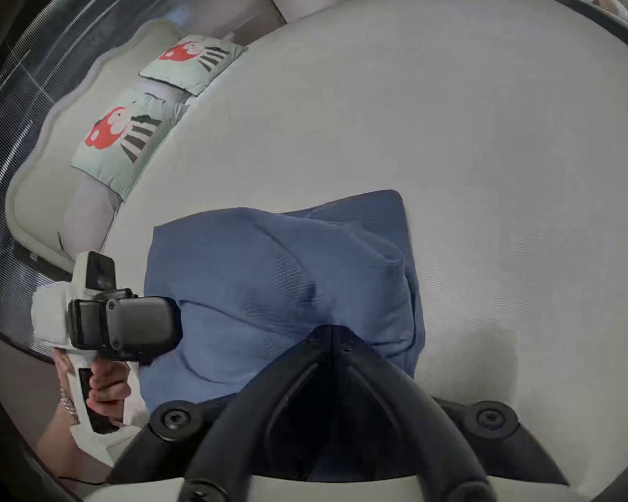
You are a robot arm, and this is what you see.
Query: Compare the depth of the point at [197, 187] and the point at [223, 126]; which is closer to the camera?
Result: point at [197, 187]
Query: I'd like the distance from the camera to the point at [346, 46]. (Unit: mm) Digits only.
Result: 260
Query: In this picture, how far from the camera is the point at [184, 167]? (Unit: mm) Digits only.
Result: 346
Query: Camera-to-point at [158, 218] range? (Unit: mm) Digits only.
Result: 324
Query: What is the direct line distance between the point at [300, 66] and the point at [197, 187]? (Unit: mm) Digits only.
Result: 264
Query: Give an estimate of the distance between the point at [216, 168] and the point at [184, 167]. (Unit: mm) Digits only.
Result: 141
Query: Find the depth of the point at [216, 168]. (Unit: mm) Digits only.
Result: 265
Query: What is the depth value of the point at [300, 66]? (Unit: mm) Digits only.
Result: 295
